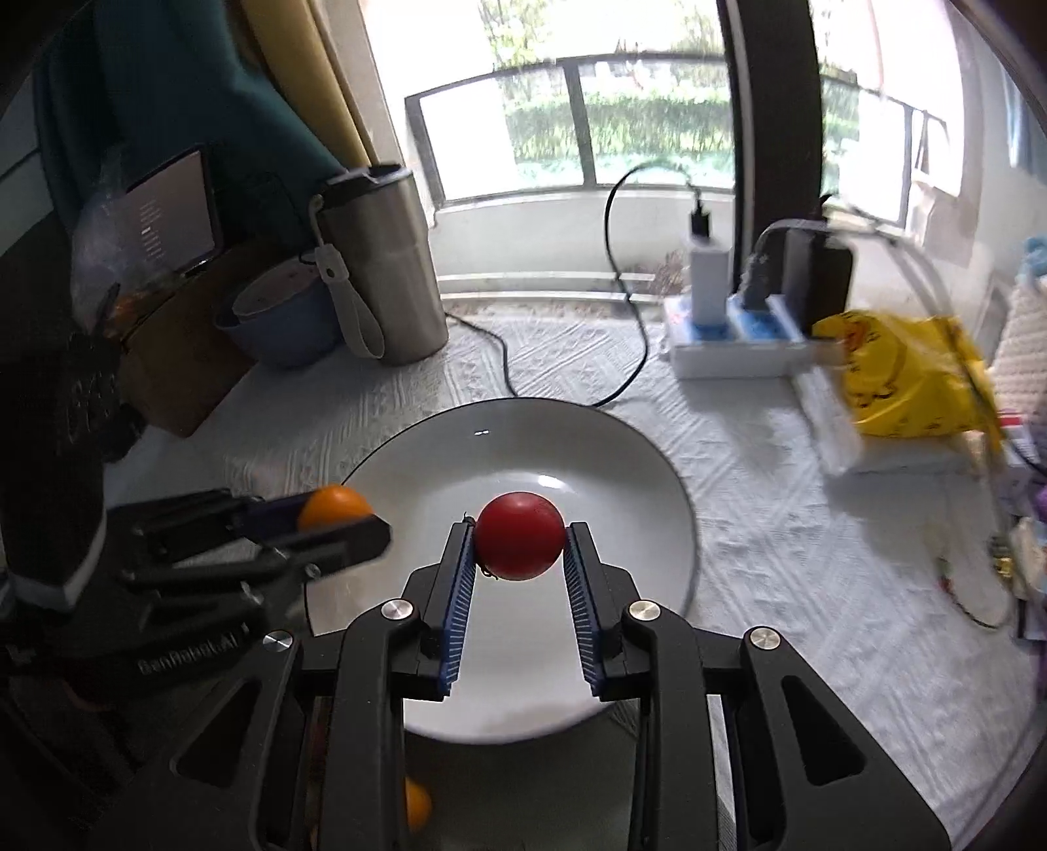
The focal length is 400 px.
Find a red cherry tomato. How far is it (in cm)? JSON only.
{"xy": [521, 533], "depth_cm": 11.0}
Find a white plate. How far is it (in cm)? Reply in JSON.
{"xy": [521, 687], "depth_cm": 13.4}
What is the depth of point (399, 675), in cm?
6.4
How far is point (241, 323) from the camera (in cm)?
29.1
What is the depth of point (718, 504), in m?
0.18
